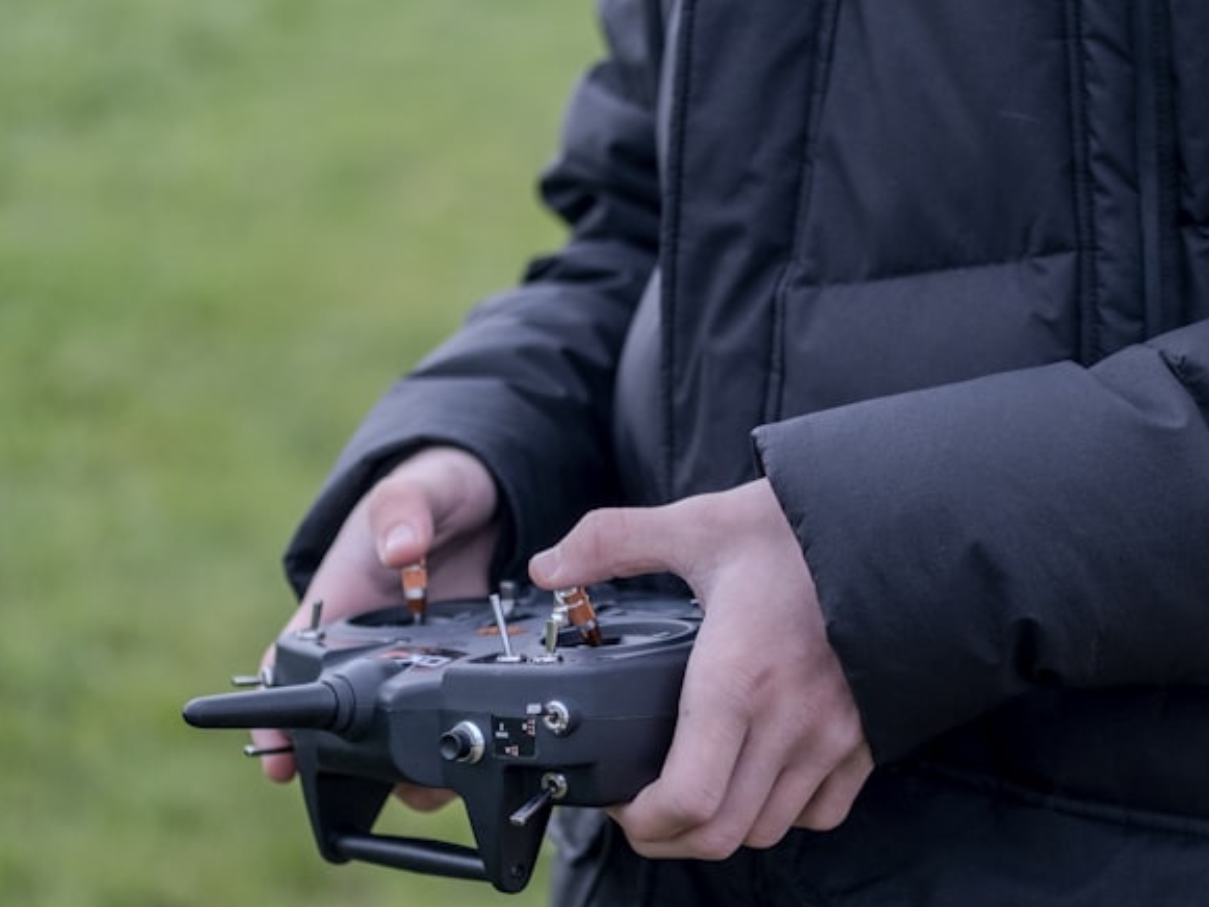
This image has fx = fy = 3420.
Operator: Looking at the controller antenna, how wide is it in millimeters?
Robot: It measures about 13 mm.
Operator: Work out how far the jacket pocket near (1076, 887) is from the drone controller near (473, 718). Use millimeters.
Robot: About 207 mm.
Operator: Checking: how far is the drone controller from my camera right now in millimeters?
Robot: About 1091 mm.
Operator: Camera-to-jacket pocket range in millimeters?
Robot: I'd estimate 1125 mm.
